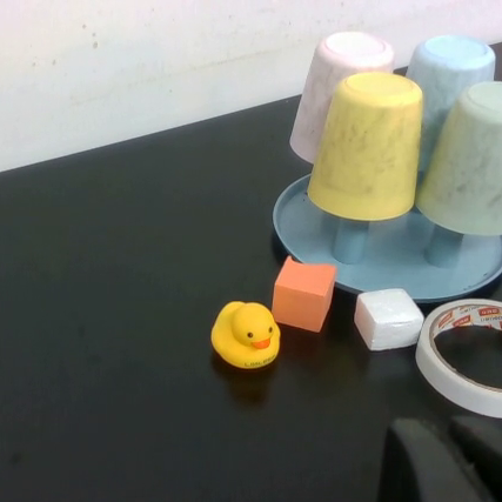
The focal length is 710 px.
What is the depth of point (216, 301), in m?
0.544
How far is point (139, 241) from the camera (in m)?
0.607
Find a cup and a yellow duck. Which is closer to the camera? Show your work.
Cup: at (347, 53), depth: about 54.8 cm
Yellow duck: at (246, 335), depth: about 47.7 cm
Depths: 47.7 < 54.8
Answer: yellow duck
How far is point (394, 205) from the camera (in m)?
0.512
